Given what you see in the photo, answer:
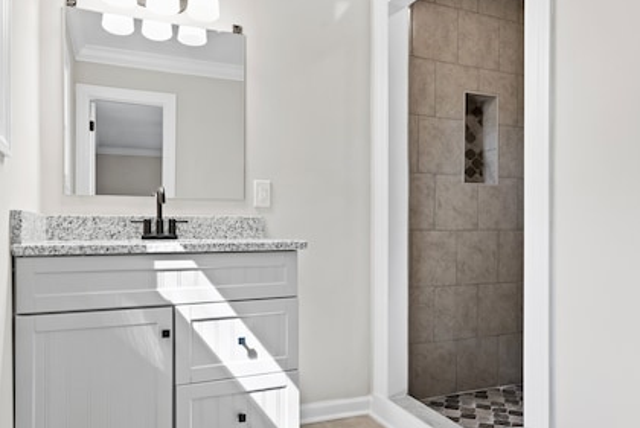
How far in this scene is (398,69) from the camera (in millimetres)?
2319

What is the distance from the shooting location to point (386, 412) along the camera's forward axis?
2154 millimetres

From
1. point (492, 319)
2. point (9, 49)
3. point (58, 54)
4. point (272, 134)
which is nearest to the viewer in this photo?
point (9, 49)

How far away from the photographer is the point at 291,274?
1.58 m

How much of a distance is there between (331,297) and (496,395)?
1.18 m

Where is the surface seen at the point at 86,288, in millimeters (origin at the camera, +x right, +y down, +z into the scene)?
(-702, 224, 1230)

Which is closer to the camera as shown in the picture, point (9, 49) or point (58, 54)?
point (9, 49)

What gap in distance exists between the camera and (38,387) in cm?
115

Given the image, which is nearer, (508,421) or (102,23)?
(102,23)

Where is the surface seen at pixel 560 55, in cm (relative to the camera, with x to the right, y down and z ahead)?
(70, -47, 148)

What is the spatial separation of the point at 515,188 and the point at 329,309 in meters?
1.39

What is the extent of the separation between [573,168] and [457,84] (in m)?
1.39

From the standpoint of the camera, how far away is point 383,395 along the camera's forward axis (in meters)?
2.20

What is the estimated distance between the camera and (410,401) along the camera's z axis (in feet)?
7.11

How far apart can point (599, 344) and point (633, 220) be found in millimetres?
347

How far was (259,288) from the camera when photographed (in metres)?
1.50

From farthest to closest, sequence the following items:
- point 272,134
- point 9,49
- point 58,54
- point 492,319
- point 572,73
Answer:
point 492,319 > point 272,134 > point 58,54 > point 572,73 > point 9,49

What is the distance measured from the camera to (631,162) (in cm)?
128

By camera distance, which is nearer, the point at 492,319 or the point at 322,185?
the point at 322,185

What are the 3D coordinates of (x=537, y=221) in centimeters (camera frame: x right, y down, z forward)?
(66, 3, 151)

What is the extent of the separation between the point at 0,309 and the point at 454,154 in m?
2.31

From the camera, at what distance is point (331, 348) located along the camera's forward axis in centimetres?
221

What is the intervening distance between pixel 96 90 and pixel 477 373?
248 cm
